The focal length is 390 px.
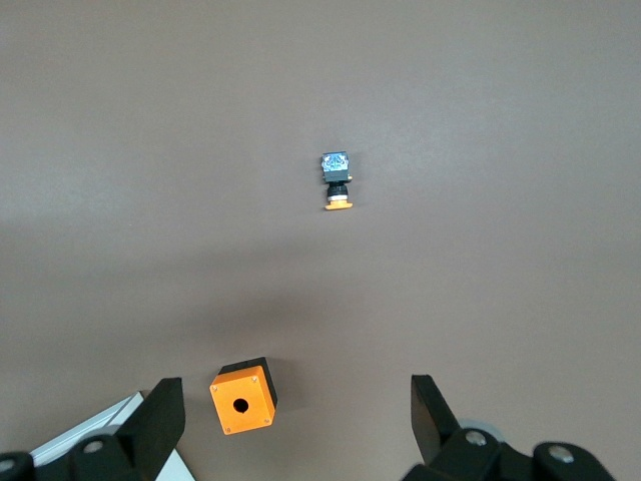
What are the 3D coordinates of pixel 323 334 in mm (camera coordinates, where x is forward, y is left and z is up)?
(596, 0, -141)

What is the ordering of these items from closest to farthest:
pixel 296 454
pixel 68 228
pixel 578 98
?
pixel 578 98, pixel 68 228, pixel 296 454

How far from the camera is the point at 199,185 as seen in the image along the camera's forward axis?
1.873 feet

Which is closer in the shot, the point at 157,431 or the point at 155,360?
the point at 157,431

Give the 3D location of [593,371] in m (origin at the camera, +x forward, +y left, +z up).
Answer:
(0.588, -0.414, -0.198)

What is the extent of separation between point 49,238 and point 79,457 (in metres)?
0.61

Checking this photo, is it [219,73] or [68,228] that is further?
[68,228]

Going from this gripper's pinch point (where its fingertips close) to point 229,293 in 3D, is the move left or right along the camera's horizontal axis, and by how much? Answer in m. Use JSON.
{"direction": "left", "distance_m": 0.131}

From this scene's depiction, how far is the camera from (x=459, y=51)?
532 millimetres

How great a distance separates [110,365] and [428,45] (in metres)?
0.68

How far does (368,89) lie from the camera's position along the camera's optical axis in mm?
543

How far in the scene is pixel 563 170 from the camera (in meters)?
0.55

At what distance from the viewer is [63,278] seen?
59.8 cm

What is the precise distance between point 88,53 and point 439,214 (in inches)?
21.88

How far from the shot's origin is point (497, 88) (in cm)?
53.7

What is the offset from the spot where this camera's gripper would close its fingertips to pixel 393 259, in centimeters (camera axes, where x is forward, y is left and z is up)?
(41.2, -11.5, 3.5)

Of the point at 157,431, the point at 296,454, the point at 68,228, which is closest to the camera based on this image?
the point at 157,431

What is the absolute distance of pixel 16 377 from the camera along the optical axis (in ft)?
2.04

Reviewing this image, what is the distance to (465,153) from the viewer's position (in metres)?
0.55

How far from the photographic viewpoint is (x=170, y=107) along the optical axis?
55.7 cm

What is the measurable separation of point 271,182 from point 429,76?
267 mm

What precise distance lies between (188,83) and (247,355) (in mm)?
414

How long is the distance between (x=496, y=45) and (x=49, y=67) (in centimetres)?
63.5

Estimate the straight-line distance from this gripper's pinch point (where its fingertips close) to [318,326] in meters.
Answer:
0.44

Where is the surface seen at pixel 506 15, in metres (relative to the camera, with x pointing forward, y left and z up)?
(0.523, -0.250, 0.309)

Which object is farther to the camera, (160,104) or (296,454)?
(296,454)

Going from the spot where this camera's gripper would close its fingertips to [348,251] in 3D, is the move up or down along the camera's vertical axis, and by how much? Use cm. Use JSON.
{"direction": "up", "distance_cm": 4.7}
